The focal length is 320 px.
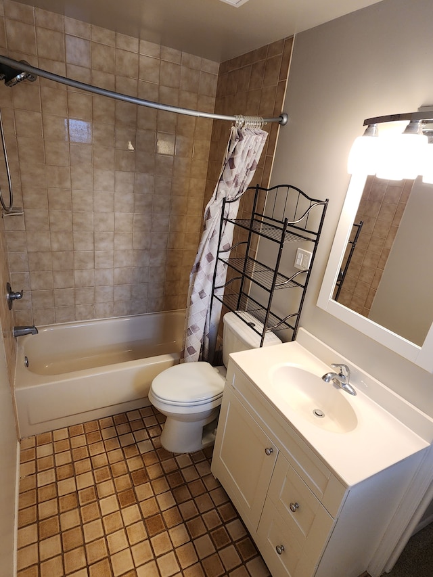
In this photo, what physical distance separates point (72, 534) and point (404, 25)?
2.50m

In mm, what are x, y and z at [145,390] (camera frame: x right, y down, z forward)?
(-481, 688, 2184)

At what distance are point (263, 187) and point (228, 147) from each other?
1.10 feet

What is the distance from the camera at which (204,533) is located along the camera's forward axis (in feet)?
5.13

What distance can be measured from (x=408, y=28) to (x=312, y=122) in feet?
1.59

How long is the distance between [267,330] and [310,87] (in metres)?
1.22

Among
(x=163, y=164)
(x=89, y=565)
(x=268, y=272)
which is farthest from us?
(x=163, y=164)

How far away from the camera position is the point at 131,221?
2.45 m

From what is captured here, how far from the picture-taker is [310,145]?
160 centimetres

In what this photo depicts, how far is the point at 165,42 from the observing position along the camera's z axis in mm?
2057

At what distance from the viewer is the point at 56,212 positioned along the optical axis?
7.20 feet

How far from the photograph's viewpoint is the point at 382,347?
1330 mm

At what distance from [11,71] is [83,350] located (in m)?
1.83

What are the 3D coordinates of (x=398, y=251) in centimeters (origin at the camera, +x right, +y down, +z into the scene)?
(71, -14, 126)

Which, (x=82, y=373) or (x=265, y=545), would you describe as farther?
(x=82, y=373)

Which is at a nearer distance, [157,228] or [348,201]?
[348,201]

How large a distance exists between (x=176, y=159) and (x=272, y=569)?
8.05 ft

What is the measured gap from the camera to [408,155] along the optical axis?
113 centimetres

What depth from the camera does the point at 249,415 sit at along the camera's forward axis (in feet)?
4.74

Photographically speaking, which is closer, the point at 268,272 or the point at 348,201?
the point at 348,201

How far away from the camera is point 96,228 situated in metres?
2.35

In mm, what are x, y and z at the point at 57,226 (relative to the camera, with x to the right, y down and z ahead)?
(-1093, -427, 2225)

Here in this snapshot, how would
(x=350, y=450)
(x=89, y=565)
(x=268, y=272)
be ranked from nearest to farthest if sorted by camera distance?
1. (x=350, y=450)
2. (x=89, y=565)
3. (x=268, y=272)
